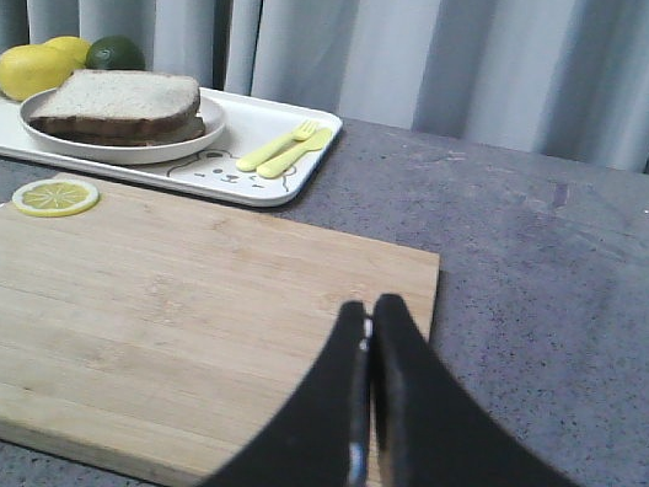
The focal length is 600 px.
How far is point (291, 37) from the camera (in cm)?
78.6
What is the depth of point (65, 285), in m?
0.381
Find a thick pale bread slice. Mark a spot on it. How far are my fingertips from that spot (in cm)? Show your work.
Where the fingertips would meet: pixel (381, 343), depth: about 11.7 cm
Thick pale bread slice: pixel (114, 105), depth: about 58.1 cm
Forward = object depth - fingertip depth = 58.1 - 11.7 = 46.4 cm
Right of the fingertips: about -24.3 cm
Down from the fingertips: about -10.1 cm
Straight-line distance = sqrt(forward^2 + right^2 + down^2) = sqrt(46.4^2 + (-24.3)^2 + (-10.1)^2) = 53.3 cm
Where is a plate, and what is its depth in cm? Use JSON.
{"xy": [117, 155], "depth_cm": 55.4}
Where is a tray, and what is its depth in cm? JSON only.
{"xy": [207, 174], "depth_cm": 58.4}
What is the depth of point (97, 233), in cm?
44.0
